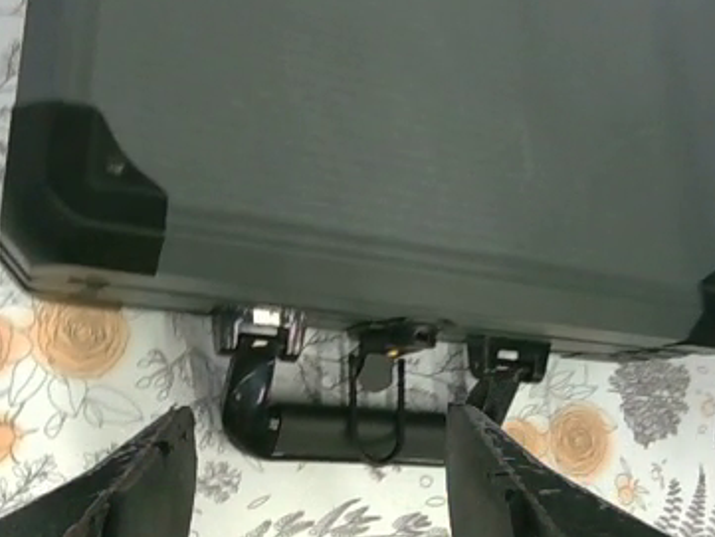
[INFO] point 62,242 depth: 9.1 inches.
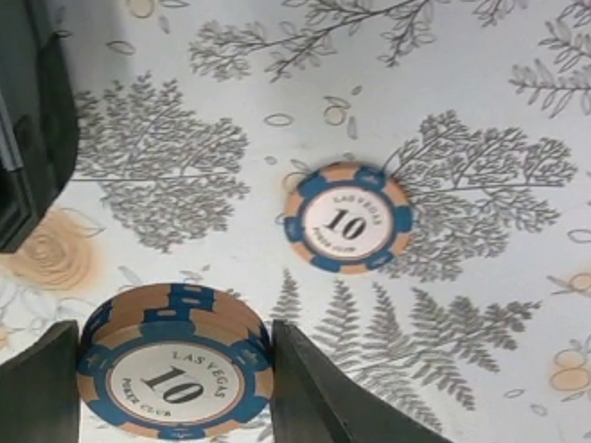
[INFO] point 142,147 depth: 8.8 inches.
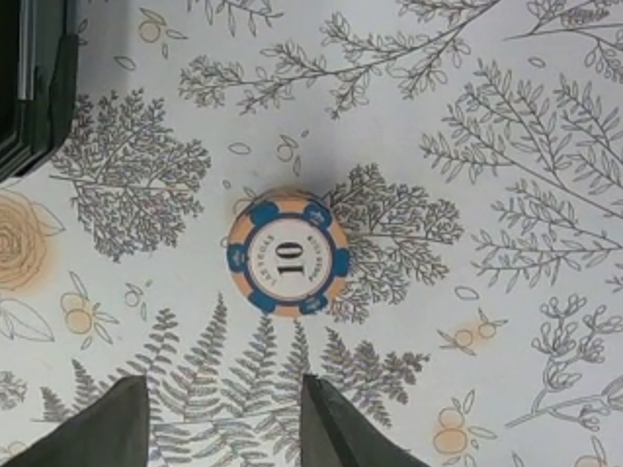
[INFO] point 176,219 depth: 11.4 inches.
